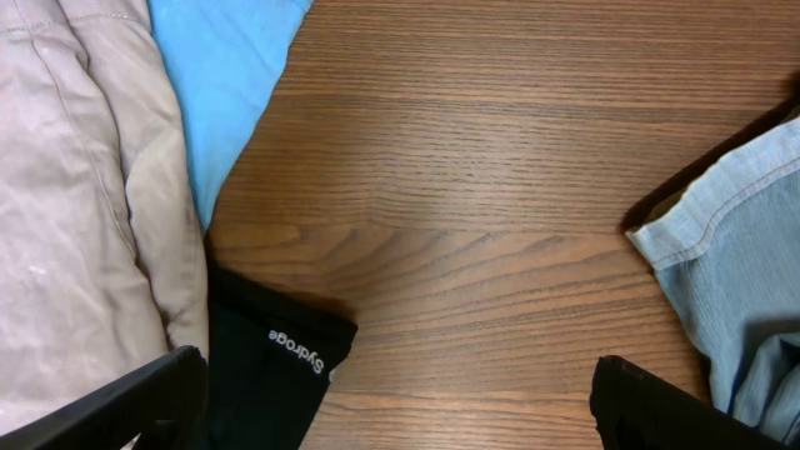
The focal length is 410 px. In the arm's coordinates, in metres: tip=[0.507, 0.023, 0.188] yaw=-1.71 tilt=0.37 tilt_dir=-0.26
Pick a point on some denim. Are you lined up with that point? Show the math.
Denim: pixel (720, 245)
Going straight down, the gripper lands at: (387, 248)
Gap right in the picture ≈ 0.243 m
Gap up in the picture ≈ 0.003 m
Picture right, in the arm's axes = (cos(yaw), sin(yaw)) = (cos(-1.71), sin(-1.71)) = (-0.139, -0.990)
Picture up, in the arm's axes = (-sin(yaw), cos(yaw)) = (0.990, -0.139)
Move = gap right × picture right + gap up × picture up = 0.243 × (-0.139, -0.990) + 0.003 × (0.990, -0.139) = (-0.031, -0.241) m
Target = tip + move = (0.507, 0.023) + (-0.031, -0.241) = (0.476, -0.218) m
Length of the move = √((-0.031)² + (-0.241)²) = 0.243 m
Lined up (within 0.02 m)? 0.243 ≥ 0.02, so no
